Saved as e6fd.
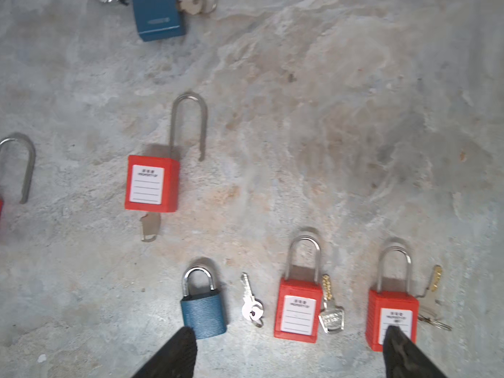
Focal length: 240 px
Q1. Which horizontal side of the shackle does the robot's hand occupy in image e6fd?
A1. Right.

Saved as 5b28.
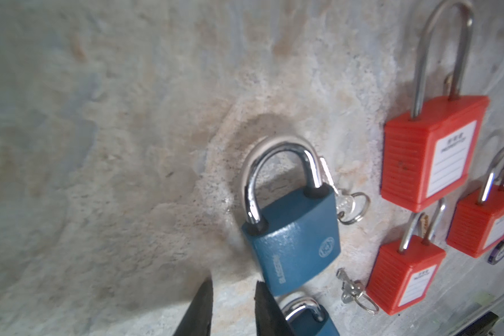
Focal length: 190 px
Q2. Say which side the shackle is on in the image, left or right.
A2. Right.

